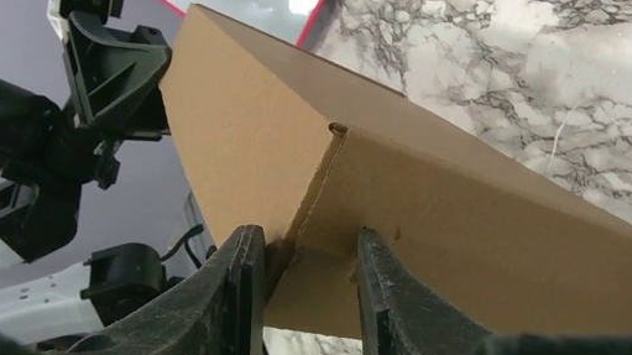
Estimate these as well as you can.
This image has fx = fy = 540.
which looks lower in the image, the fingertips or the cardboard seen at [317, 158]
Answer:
the fingertips
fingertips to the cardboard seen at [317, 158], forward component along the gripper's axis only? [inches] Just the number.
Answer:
0.4
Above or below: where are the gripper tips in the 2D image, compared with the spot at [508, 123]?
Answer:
below
